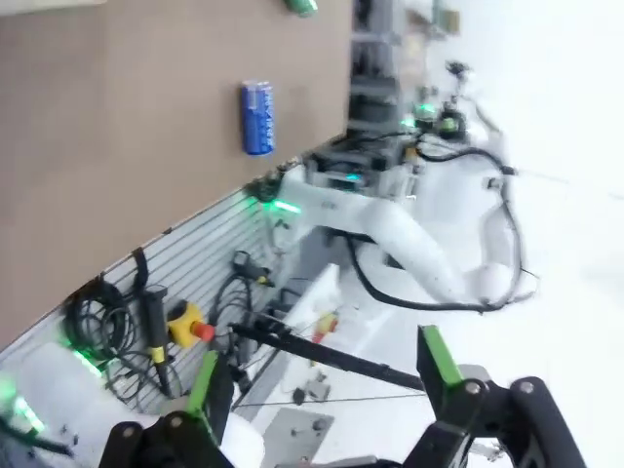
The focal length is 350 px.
Relative to the blue can at (257, 117), point (610, 178) is further back by 2.69 meters.
The camera is separated from point (542, 310) by 3.57 meters.
Relative to the camera, point (419, 23) sits at a depth of 2.33 meters.
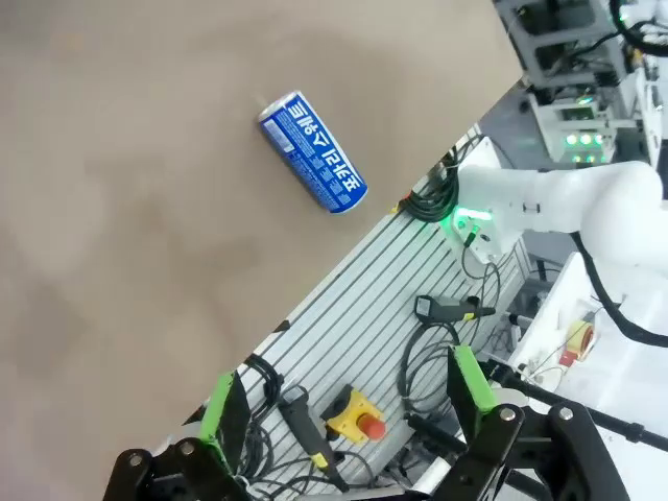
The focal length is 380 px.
Relative to the can at (312, 151), point (316, 408) is further back by 0.27 meters.
The camera is separated from point (325, 196) by 0.40 meters.
Relative to the camera, point (69, 240) sits at a depth of 0.30 meters.
